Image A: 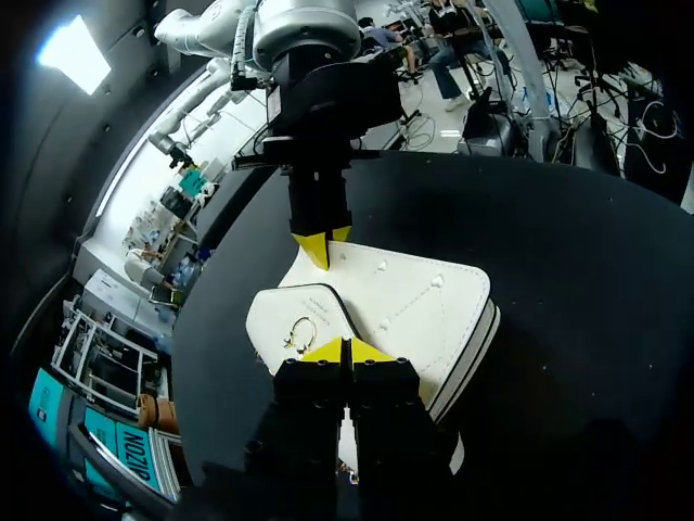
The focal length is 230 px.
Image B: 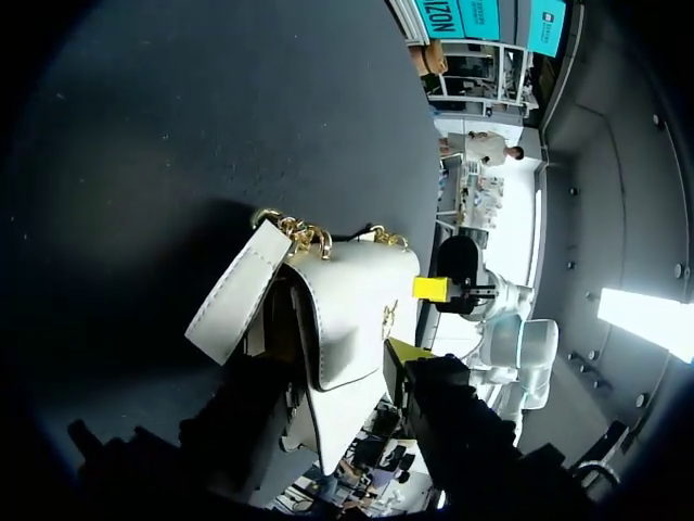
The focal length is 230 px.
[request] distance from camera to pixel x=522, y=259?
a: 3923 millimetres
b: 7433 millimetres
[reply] a
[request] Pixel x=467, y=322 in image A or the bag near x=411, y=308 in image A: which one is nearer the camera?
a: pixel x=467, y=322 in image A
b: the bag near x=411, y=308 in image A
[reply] a
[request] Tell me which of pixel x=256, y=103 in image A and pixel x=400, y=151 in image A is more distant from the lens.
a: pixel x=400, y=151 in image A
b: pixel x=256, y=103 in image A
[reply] b
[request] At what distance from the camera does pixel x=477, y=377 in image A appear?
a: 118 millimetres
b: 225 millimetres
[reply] a
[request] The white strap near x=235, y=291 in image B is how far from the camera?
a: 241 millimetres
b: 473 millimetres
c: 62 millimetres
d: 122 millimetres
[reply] c
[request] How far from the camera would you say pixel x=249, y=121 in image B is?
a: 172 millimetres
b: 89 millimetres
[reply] b
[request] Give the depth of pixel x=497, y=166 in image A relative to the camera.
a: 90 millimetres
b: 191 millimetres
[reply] b
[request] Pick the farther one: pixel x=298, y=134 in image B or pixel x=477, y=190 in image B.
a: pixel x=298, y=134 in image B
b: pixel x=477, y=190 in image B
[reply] b
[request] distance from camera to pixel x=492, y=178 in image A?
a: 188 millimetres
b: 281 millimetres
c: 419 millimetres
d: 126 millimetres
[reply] a
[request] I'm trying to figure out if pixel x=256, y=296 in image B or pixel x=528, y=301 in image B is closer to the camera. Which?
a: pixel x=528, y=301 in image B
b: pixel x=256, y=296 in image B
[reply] b
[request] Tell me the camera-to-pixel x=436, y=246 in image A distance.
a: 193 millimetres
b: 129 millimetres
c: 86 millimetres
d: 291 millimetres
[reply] a
